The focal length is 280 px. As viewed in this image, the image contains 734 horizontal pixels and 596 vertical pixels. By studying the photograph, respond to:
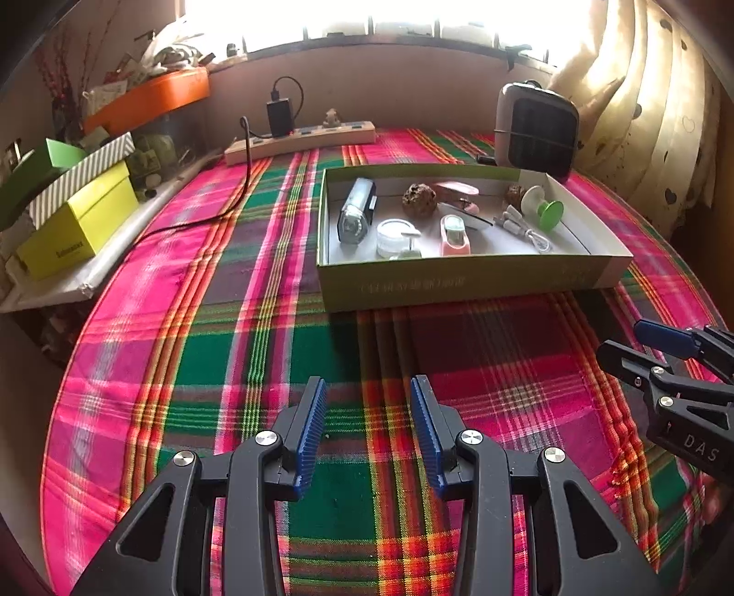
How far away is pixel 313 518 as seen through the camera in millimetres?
94

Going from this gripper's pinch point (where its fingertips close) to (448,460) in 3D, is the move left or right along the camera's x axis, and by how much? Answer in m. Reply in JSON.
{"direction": "right", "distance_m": 0.024}

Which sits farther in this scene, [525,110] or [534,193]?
[525,110]

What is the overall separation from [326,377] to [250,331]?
58 mm

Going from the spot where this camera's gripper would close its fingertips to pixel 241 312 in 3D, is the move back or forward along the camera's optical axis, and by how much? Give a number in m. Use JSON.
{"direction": "forward", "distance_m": 0.040}

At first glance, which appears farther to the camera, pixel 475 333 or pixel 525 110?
pixel 525 110

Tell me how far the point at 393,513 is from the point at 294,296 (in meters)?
0.136

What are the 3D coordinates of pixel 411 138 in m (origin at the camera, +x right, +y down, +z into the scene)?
(0.079, -0.305, 0.426)

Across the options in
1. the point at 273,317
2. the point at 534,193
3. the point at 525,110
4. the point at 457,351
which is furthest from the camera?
the point at 525,110

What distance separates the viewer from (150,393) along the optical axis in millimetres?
131

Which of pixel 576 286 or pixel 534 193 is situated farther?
pixel 534 193

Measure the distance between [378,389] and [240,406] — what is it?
0.235 ft

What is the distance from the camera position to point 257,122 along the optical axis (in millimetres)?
490

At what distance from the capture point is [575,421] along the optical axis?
0.366 ft

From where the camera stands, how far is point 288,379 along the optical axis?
13.9cm

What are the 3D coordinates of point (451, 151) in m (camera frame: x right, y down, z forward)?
(0.131, -0.250, 0.376)

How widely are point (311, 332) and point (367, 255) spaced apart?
0.072 metres

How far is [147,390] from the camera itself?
0.132 m

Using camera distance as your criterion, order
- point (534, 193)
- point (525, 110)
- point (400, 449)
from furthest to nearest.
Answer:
point (525, 110), point (534, 193), point (400, 449)

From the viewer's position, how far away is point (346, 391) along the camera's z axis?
134 millimetres

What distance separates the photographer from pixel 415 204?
0.211 metres

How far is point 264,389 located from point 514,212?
0.233 metres

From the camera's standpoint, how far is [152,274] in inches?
8.07

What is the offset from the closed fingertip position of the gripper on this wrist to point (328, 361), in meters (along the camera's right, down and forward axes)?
(-0.020, -0.009, 0.015)

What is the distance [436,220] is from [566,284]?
0.388 ft

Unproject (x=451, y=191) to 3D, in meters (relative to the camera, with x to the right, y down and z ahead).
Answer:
(0.074, -0.104, 0.223)

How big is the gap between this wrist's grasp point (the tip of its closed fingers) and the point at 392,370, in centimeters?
1.7
